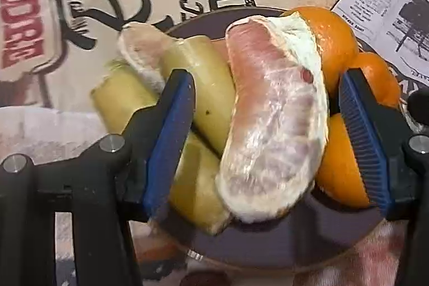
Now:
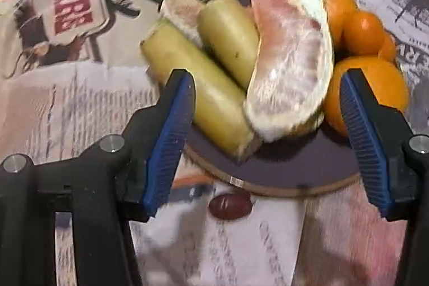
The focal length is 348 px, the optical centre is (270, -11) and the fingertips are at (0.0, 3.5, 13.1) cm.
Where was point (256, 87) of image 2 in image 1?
[232, 159]
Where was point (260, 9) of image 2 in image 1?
[237, 53]
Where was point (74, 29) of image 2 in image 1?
[22, 62]
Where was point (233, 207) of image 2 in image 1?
out of view
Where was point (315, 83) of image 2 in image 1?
[306, 154]
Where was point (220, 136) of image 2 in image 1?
[189, 210]
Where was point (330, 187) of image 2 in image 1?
[319, 265]
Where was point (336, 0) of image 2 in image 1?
[330, 35]
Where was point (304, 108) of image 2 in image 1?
[292, 186]
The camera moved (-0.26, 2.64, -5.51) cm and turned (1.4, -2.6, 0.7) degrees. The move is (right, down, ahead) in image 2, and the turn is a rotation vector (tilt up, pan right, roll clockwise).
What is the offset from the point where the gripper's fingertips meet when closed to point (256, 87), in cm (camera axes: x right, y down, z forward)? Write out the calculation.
Same point in image 1: (232, 159)
Lens distortion: too large to triangulate
Depth by eye ≈ 20.5 cm
Right of the camera ≈ -0.8 cm
Down from the camera ≈ 6.0 cm
From the fingertips = (right, down, depth) - fingertips = (-0.8, 6.0, 20.5) - (0.0, 3.5, 13.1) = (-0.8, 2.5, 7.4) cm
Between the fingers? no
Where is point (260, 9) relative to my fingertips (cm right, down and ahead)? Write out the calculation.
Same point in image 1: (237, 53)
Lens distortion: small
Without the rotation = (237, 53) rotated by (-1.4, 2.6, -0.7) degrees = (254, 62)
Parallax in y = 62 - 9 = 53 px
Pixels from centre = 62 - (-11) = 73 px
Depth = (focal length × move down - pixels from centre × move ahead) / parallax = (348 × 2.64 - 73 × (-5.51)) / 53 = (918.72 - (-402.23)) / 53 = 1320.95 / 53 = 24.9 cm
Right of the camera = (x - centre x) × depth / focal length = (260 - 270) × 24.9 / 348 = -0.7 cm
Down from the camera = (y - centre y) × depth / focal length = (9 - (-11)) × 24.9 / 348 = 1.4 cm
From the fingertips = (right, down, depth) - fingertips = (-0.7, 1.4, 24.9) - (0.0, 3.5, 13.1) = (-0.7, -2.1, 11.8) cm
Between the fingers? no
